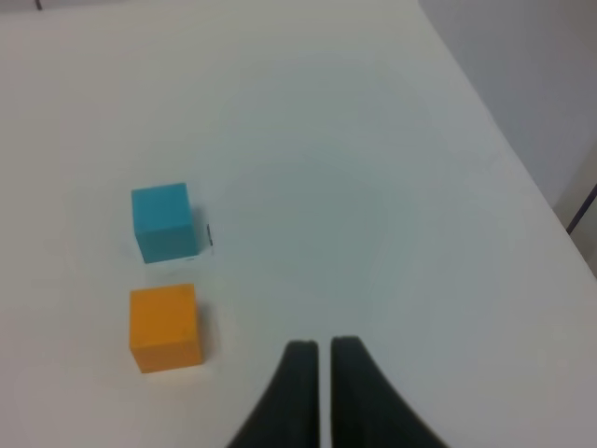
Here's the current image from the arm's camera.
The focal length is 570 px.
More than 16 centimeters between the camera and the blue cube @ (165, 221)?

Yep.

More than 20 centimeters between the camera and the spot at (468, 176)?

Yep.

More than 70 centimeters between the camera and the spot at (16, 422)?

Nope.

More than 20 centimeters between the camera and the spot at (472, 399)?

Yep.

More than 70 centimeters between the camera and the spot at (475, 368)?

Nope.

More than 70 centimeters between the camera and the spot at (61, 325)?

Nope.

